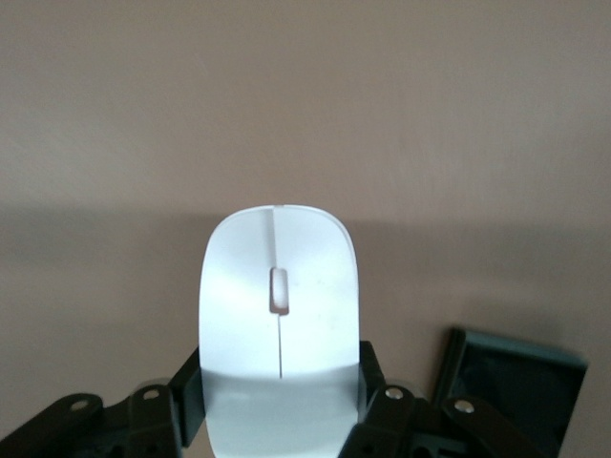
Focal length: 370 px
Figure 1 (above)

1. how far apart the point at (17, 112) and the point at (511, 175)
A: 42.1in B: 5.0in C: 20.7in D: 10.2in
D
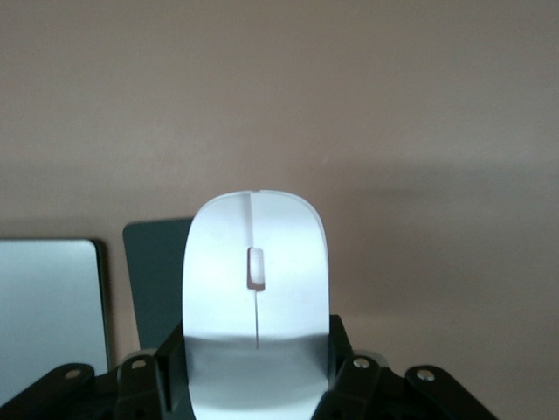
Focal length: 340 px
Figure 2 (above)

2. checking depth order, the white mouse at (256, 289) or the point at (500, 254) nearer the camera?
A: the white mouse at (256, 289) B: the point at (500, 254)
A
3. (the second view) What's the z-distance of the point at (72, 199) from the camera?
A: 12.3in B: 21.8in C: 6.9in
A
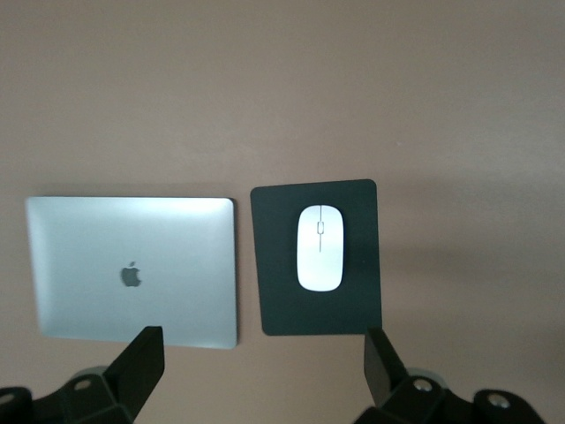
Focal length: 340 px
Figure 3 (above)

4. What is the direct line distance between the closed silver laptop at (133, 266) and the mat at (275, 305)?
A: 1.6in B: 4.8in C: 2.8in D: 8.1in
D
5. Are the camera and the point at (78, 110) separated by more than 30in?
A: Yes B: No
B
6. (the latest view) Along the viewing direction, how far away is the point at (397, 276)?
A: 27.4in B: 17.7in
B
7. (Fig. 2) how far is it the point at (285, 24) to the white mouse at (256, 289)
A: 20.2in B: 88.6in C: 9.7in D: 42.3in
C
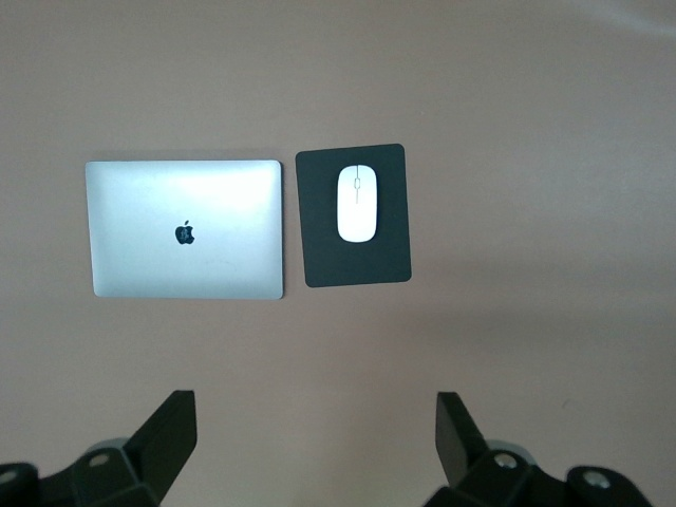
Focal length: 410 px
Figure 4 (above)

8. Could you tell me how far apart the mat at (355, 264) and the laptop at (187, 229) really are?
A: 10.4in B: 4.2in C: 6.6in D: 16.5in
A
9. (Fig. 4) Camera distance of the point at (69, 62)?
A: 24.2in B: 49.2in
A
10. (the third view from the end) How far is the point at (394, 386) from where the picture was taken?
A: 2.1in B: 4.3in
B
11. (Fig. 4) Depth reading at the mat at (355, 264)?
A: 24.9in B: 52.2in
A
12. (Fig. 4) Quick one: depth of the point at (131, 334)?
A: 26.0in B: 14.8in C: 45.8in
A
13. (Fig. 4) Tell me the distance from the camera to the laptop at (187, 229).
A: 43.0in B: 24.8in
B
